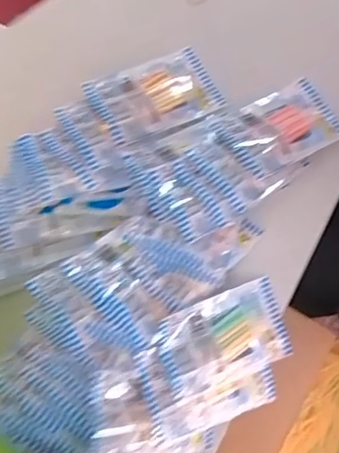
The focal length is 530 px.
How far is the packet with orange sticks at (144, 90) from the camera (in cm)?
44.2
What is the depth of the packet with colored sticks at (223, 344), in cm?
40.4
